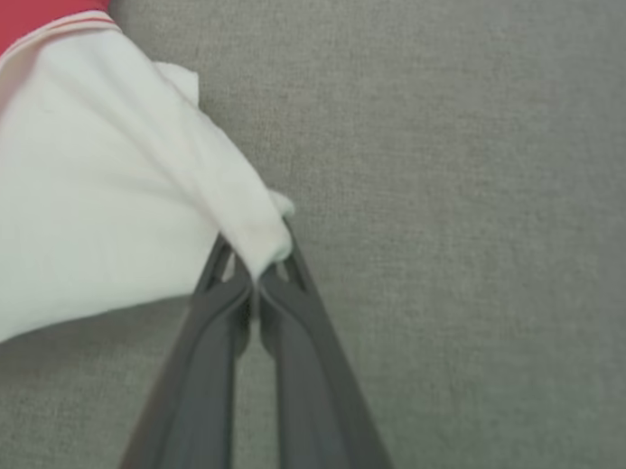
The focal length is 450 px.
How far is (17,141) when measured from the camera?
0.465 feet

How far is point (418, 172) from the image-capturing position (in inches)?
7.32

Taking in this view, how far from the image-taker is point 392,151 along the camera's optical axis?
0.189 m

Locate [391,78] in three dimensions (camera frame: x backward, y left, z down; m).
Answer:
(-0.207, -0.036, -0.073)

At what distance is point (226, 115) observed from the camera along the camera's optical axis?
18.9 cm

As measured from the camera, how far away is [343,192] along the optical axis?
0.179m

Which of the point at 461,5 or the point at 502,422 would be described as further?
the point at 461,5

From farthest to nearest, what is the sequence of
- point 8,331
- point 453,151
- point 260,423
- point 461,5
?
point 461,5, point 453,151, point 260,423, point 8,331

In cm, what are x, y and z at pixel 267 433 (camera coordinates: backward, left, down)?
(-14.6, 1.5, 6.4)

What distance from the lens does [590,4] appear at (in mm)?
243

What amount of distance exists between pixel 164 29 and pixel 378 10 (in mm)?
112

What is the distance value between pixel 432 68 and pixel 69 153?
16.5 cm

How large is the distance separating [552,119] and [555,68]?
33 mm

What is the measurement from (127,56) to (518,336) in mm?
169

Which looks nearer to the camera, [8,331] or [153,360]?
[8,331]

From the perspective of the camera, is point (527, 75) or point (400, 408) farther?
point (527, 75)

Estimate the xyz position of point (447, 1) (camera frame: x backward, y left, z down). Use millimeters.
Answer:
(-234, -71, -124)

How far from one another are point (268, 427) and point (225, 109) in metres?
0.129

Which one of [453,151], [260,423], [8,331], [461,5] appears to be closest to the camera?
[8,331]

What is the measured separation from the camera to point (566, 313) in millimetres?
169

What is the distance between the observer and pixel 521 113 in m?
0.203

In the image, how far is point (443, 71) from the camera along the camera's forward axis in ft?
0.691

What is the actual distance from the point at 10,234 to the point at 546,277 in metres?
0.188
